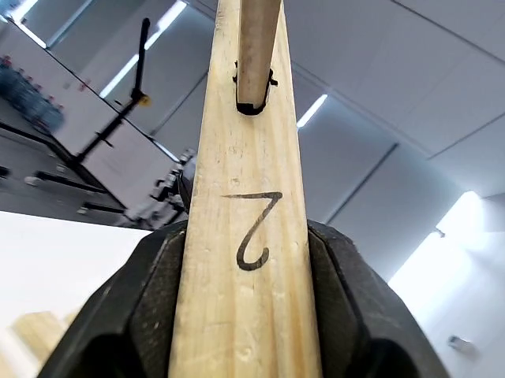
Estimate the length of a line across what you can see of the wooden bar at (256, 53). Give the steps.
Actual size ≈ 1.1 cm
Opposite edges: (239, 52), (271, 54)
Size in pixels = √((271 - 239)² + (54 - 52)²) = 32 px
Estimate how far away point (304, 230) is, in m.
0.078
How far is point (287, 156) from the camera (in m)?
0.090
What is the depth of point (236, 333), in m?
0.064
